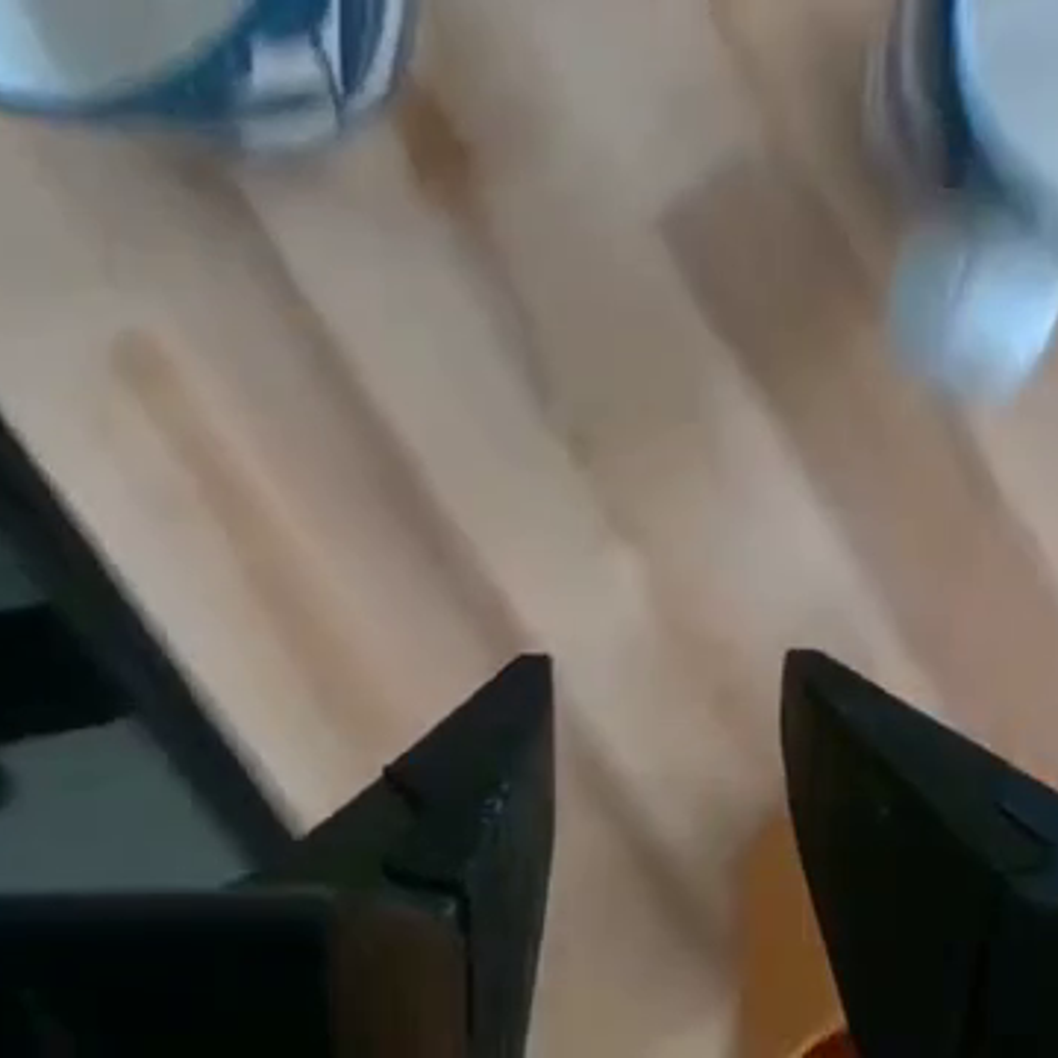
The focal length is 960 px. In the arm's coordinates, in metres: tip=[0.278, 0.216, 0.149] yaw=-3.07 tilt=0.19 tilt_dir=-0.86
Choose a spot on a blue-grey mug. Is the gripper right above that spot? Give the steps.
Blue-grey mug: pixel (251, 72)
Going straight down, the gripper lands at: (689, 480)
Offset right in the image ≈ -0.074 m
Offset up in the image ≈ 0.084 m
Image right, in the arm's axes = (cos(yaw), sin(yaw)) = (cos(-3.07), sin(-3.07)) = (-0.997, -0.072)
Image up, in the arm's axes = (-sin(yaw), cos(yaw)) = (0.072, -0.997)
Move = offset right · image right + offset up · image up = -0.074 · (-0.997, -0.072) + 0.084 · (0.072, -0.997) = (0.080, -0.078) m
Goal = tip + move = (0.278, 0.216) + (0.080, -0.078) = (0.358, 0.138) m
Distance to move = √(0.080² + (-0.078)²) = 0.112 m
Lined up (within 0.02 m)? 0.112 ≥ 0.02, so no
